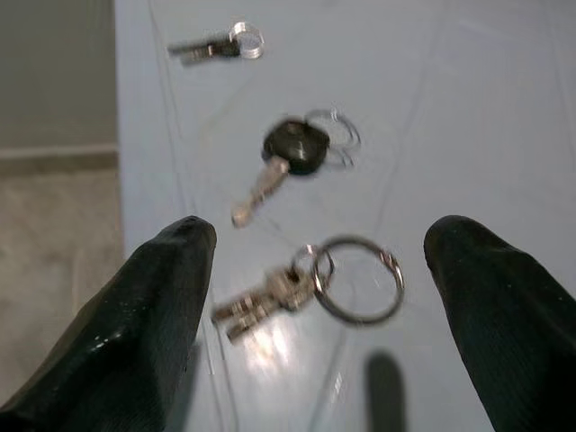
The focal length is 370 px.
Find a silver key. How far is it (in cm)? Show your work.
Pixel: (286, 290)
Edge pixels: (232, 325), (309, 274)
Apparent span = sqrt((309 - 232)^2 + (325 - 274)^2) = 92 px
Actual span ≈ 4.0 cm
Depth = focal length * actual span / apparent span = 370 * 4.0 / 92 = 16.1 cm
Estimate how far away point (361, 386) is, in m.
0.137
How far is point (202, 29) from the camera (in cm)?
28.3
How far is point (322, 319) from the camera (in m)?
0.150
